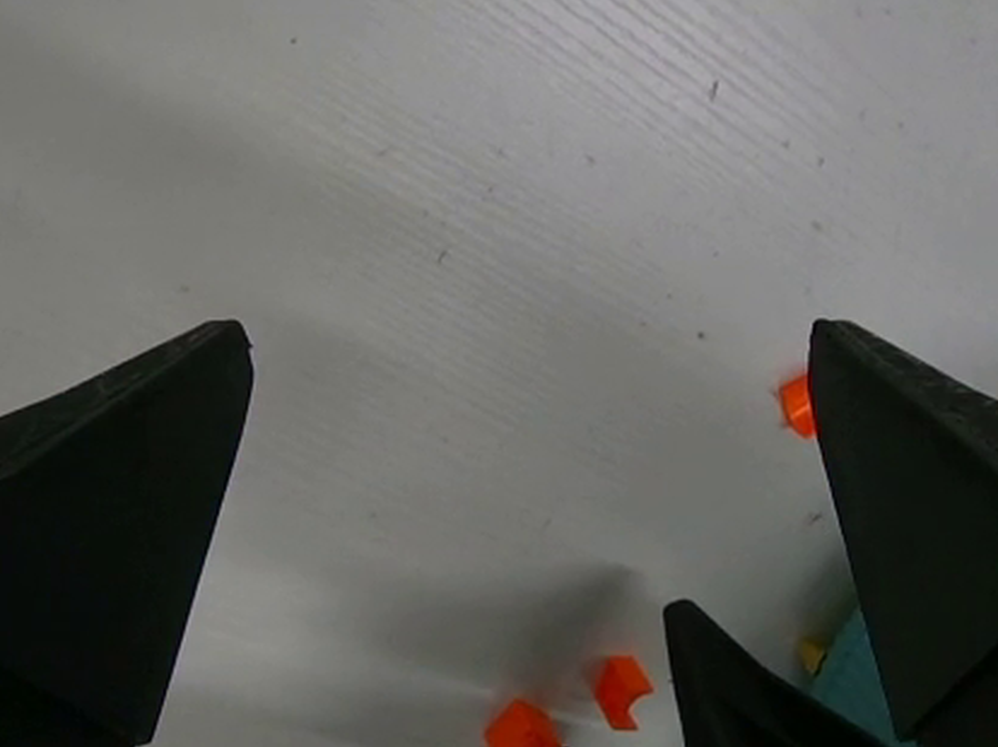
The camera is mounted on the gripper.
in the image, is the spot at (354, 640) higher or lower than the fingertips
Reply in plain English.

The spot at (354, 640) is lower in the image.

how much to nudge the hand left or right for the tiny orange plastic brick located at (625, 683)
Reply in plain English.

About 1.1 in right, I think.

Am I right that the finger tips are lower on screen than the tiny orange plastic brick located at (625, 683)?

No.

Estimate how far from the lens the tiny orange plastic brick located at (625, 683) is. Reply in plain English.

The tiny orange plastic brick located at (625, 683) sits about 11.7 in away.

